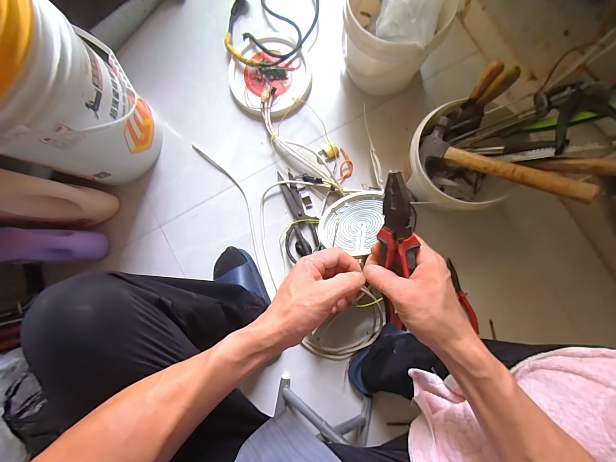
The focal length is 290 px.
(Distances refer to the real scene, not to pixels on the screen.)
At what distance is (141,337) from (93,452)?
0.331 ft

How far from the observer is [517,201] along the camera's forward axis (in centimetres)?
70.1

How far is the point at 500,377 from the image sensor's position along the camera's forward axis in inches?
10.58

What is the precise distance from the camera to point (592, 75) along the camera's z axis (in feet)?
1.797

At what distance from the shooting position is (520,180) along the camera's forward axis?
1.724 ft

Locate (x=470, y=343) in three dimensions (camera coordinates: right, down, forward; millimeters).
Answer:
(159, 110, 280)

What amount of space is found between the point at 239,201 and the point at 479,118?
591 mm

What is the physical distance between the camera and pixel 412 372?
1.571ft

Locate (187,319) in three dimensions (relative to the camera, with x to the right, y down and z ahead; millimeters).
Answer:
(-167, 122, 395)

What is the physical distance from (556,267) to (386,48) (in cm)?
66.0

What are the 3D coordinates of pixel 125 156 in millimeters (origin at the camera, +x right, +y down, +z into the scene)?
(-444, -182, 696)

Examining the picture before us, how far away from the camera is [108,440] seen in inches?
9.62

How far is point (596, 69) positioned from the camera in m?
0.541

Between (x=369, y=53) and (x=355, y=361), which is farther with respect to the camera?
(x=355, y=361)

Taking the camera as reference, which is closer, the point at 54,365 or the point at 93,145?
the point at 54,365

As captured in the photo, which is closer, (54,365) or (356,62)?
(54,365)

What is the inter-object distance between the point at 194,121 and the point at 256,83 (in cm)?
20.2

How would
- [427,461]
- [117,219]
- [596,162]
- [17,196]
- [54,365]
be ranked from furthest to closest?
[117,219] → [17,196] → [596,162] → [427,461] → [54,365]

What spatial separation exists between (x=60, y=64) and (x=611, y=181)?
107.8cm

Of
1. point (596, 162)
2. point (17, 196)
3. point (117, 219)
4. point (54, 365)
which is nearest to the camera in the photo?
point (54, 365)

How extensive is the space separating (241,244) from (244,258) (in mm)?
59

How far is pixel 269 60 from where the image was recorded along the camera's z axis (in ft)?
2.506

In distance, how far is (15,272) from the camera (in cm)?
74.2
